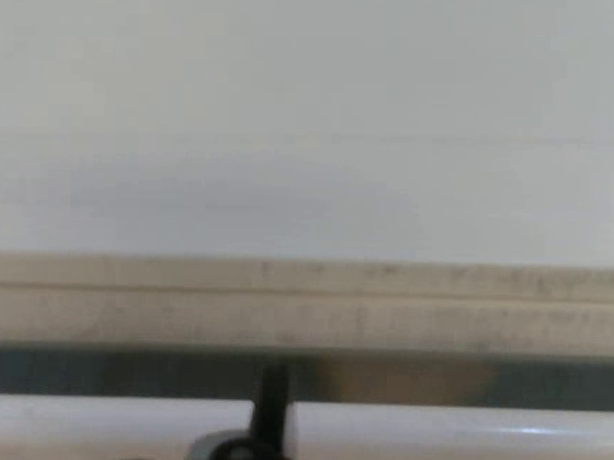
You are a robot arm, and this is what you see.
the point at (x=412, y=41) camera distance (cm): 34
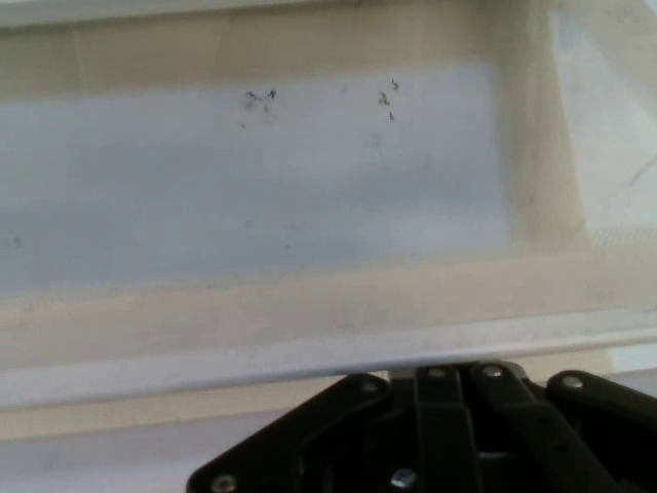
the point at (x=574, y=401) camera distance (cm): 13
